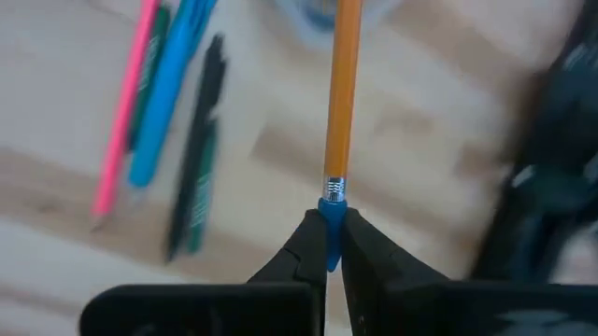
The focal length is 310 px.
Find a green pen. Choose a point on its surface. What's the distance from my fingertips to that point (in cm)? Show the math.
Where the fingertips would meet: pixel (329, 221), depth ≈ 10.9 cm
Green pen: pixel (200, 210), depth ≈ 19.1 cm
Forward = object depth - fingertip depth = 19.1 - 10.9 = 8.2 cm
Right of the fingertips ≈ -7.3 cm
Down from the fingertips ≈ 0.7 cm
Distance = √(forward² + right² + down²) = √(8.2² + (-7.3)² + 0.7²) = 11.0 cm
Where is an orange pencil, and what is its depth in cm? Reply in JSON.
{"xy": [348, 26], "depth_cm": 8.7}
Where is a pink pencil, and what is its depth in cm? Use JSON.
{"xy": [115, 154], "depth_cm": 17.6}
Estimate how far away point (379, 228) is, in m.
0.234
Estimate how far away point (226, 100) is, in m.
0.195
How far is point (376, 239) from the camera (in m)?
0.080
